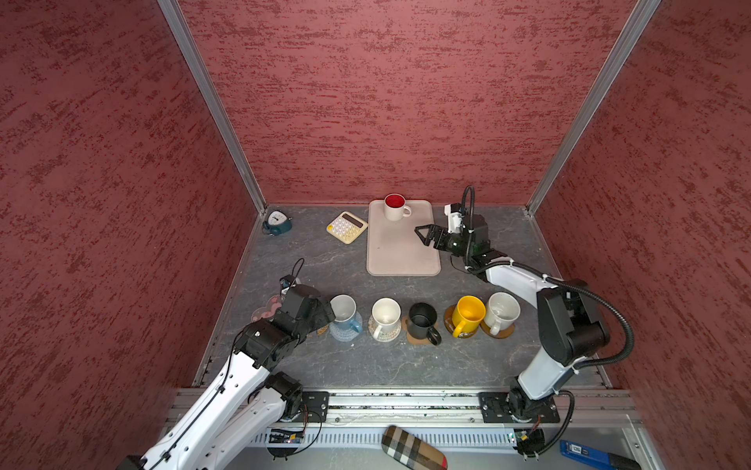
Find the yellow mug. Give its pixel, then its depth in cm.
(468, 313), 89.9 cm
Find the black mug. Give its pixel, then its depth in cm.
(422, 316), 90.2 cm
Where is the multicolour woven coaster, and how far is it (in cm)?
(385, 336), 87.6 cm
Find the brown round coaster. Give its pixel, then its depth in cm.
(503, 333), 88.2 cm
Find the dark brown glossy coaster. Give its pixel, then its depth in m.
(448, 317), 0.918 m
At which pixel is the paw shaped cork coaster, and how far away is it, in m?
(412, 341), 0.873 m
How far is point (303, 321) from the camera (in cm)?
57.8
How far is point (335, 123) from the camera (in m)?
0.967
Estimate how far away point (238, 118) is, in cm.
96.4
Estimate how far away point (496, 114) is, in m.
0.938
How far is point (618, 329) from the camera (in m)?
0.812
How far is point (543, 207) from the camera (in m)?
1.201
